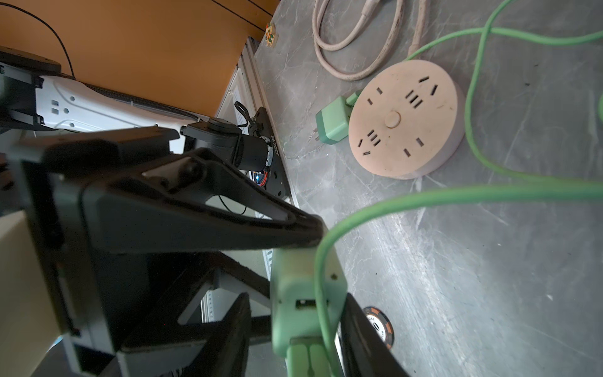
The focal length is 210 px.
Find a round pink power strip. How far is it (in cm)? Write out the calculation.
Position in the image: (405, 119)
Opposite edges: (350, 118), (463, 120)
Apparent size = sqrt((463 - 350)^2 + (120 - 118)^2) = 113 px
True size: about 10.0 cm
Distance = focal length * true size / apparent size = 210 * 10.0 / 113 = 18.6 cm
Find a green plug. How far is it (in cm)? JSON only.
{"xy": [305, 293], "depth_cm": 7.4}
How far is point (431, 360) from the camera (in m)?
0.187
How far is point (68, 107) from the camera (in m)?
0.287
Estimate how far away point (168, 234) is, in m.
0.073
